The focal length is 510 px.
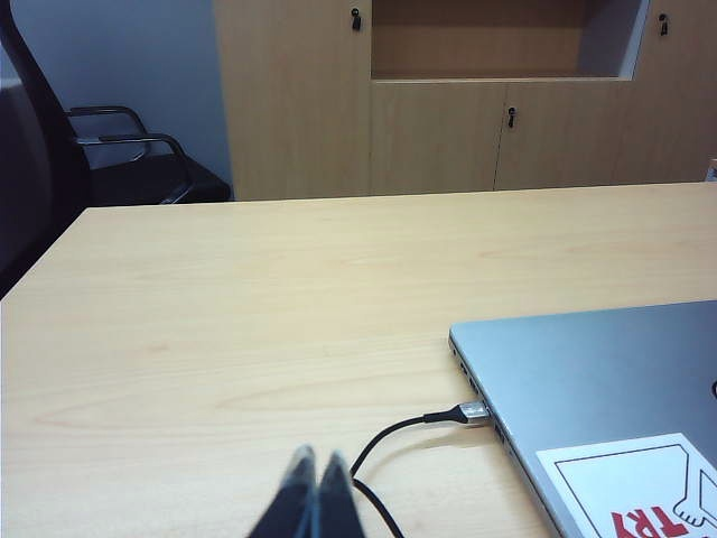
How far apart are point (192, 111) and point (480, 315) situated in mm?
2037

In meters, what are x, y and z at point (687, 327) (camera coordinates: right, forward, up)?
(0.248, 0.397, -0.045)

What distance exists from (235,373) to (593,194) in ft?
1.986

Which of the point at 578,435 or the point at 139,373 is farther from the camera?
the point at 139,373

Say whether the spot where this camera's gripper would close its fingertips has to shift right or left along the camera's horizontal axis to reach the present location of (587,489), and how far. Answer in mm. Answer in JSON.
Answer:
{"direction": "right", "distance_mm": 121}

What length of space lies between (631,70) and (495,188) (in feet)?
2.160

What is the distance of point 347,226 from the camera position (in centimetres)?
63.5

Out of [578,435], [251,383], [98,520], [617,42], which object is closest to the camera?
[98,520]

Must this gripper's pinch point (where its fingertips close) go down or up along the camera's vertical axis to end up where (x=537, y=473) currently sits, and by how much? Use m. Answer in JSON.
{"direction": "down", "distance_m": 0.069}

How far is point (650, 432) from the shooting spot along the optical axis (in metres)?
0.297

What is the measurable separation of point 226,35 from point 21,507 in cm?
164.3

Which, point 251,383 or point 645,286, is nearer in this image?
point 251,383

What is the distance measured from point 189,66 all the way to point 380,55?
783 mm

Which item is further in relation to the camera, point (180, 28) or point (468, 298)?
point (180, 28)

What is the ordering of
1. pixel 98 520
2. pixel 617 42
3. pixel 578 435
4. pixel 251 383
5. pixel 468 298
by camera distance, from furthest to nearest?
1. pixel 617 42
2. pixel 468 298
3. pixel 251 383
4. pixel 578 435
5. pixel 98 520

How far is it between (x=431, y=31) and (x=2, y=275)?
1.850 metres

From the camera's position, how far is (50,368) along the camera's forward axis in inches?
14.86

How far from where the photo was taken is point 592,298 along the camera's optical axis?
18.82 inches

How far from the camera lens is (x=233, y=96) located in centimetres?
171.7

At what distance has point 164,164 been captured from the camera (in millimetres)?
2070

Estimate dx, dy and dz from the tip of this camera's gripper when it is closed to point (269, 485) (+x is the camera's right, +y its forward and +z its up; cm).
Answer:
(-4.6, 19.1, -8.2)

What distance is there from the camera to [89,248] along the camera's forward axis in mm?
569

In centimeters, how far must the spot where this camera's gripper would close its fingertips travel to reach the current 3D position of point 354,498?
20.0

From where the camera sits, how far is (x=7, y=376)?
14.53 inches

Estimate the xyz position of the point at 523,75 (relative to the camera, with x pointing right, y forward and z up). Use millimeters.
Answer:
(634, 2084, 795)

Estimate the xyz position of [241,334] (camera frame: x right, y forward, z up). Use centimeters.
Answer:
(-10.5, 41.9, -5.3)

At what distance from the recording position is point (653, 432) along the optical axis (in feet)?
0.976
